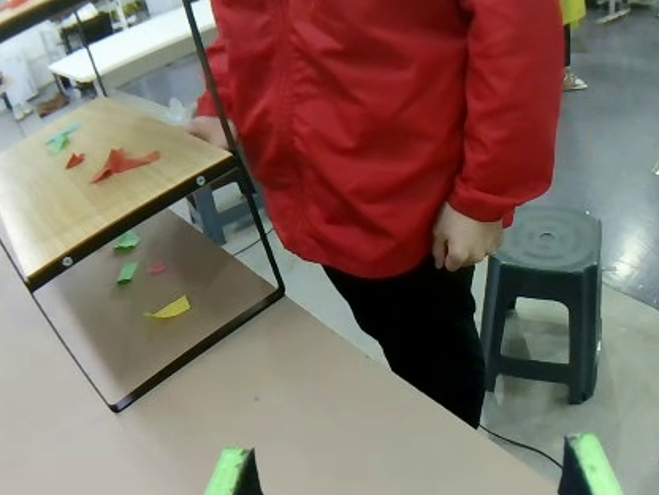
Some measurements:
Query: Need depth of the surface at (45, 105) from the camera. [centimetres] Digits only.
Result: 473
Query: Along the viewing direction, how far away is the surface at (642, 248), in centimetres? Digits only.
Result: 178
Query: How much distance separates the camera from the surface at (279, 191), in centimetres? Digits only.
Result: 71
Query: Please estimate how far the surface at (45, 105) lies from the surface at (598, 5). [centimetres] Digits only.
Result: 493
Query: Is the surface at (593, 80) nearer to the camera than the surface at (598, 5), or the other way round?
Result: surface at (593, 80)
